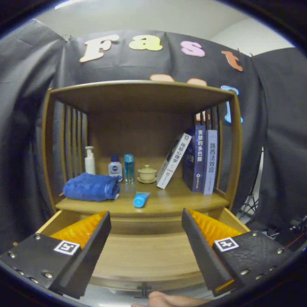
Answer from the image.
Can you tell how far the folded blue towel near (91, 187) is from the camera in centimetres? Digits only.
35.9
The small white-and-blue bottle near (114, 167) from the folded blue towel near (91, 187), distance in centimetres? Digits only.
22.0
Check which of the blue tube near (140, 199) and the small white-and-blue bottle near (114, 167) is farther from the camera.
small white-and-blue bottle
Tell which is farther away: the surface at (225, 74) or the surface at (140, 105).
surface at (225, 74)
How far from the camera would you say the white pump bottle near (89, 161) is in centimetres? Digits only.
53.7
Is the lidded cup near (147, 174) nearer than 30 centimeters to the camera or not? Write 1 for yes and 0 for no.
0
